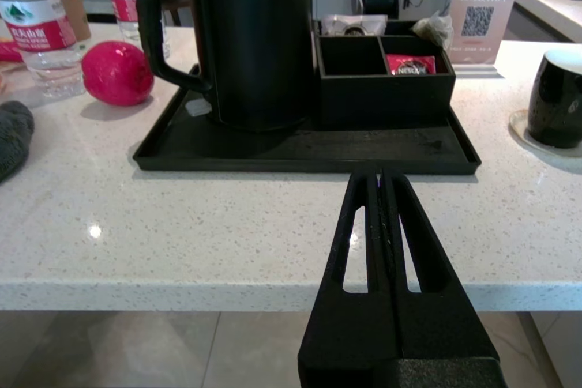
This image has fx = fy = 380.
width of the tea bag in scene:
5 cm
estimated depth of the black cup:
40 cm
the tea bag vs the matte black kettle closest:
the matte black kettle
